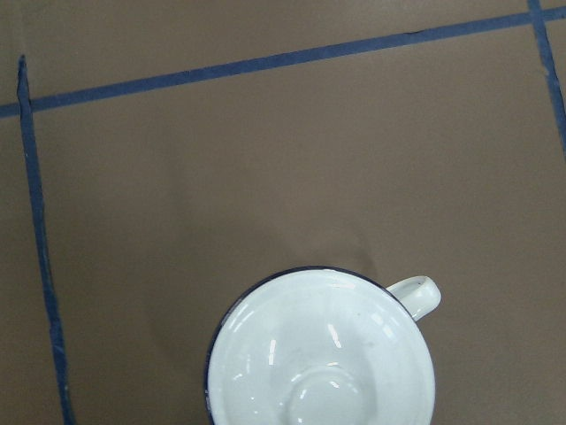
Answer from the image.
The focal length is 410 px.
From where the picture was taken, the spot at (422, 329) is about 29.9 cm away.
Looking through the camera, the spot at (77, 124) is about 31.1 cm away.
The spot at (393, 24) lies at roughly 31.5 cm from the camera.
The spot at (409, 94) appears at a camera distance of 31.1 cm.
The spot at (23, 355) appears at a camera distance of 29.9 cm.
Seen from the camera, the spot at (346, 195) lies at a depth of 30.6 cm.
